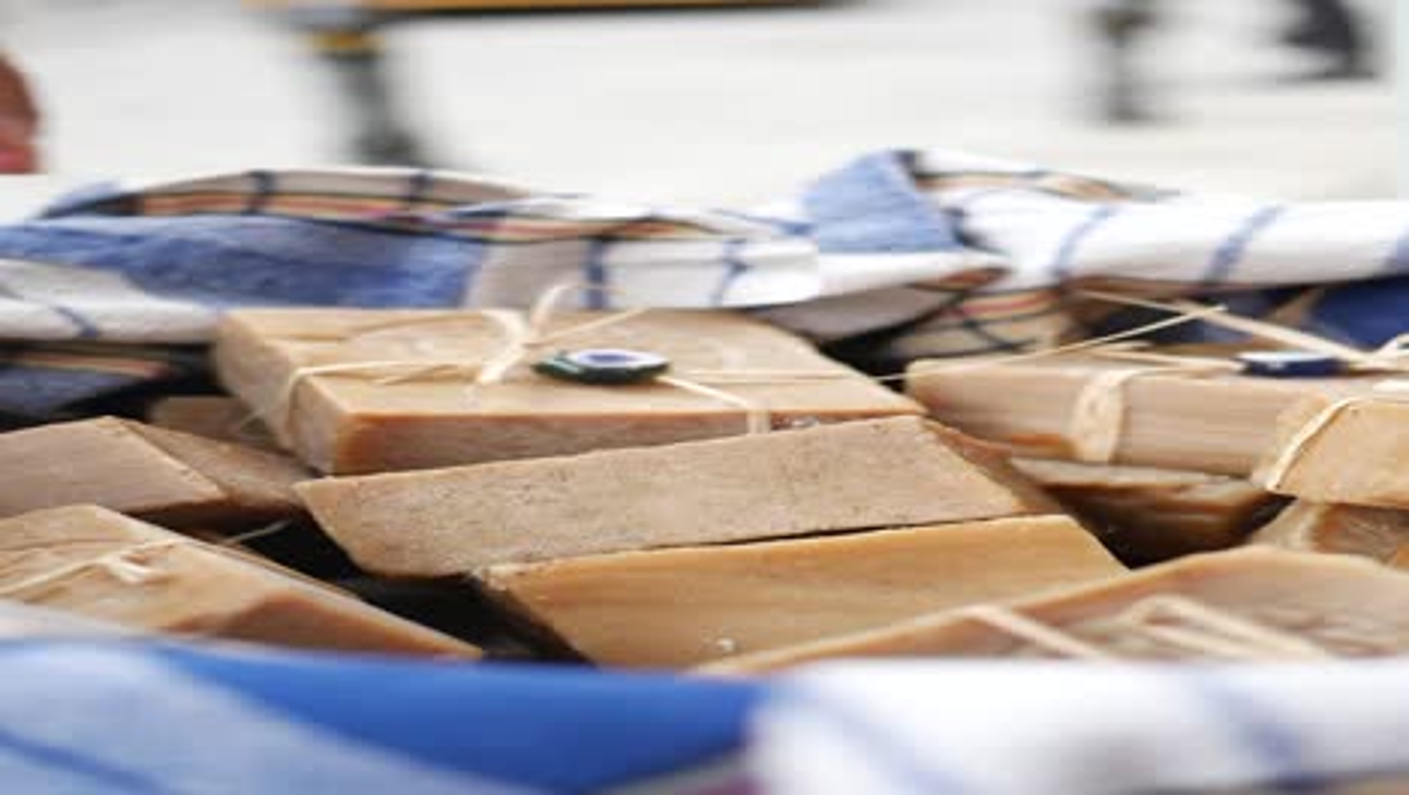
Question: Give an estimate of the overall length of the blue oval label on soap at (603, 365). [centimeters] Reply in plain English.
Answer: The real-world length of the blue oval label on soap at (603, 365) comes to approximately 1.7 cm.

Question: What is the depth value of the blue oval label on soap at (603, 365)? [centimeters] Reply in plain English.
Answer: The camera's distance to the blue oval label on soap at (603, 365) comes out to 56.3 cm.

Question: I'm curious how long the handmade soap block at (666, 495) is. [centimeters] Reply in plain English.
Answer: The estimate for the length of the handmade soap block at (666, 495) is 8.1 cm.

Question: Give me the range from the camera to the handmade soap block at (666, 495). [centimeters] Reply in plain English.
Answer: The camera is separated from the handmade soap block at (666, 495) by 50.8 cm.

